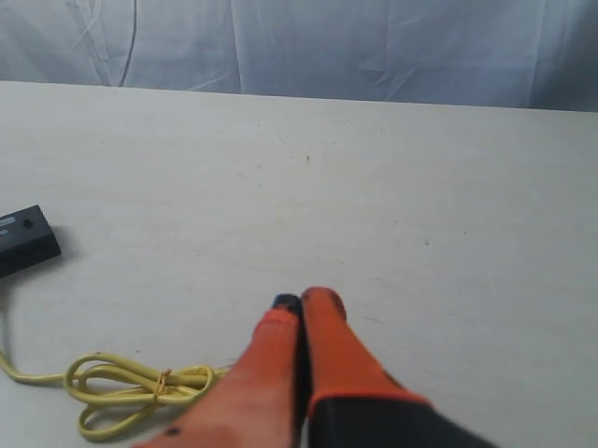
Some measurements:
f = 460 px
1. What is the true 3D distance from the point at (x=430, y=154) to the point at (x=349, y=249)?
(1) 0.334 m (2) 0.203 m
2
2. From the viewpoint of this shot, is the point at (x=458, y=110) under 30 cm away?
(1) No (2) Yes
1
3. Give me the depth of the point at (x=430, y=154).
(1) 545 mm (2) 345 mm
1
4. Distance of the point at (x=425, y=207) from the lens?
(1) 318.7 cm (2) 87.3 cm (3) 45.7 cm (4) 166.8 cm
3
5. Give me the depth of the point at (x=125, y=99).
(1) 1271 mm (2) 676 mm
2
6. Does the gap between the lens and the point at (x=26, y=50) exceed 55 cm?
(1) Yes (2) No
1
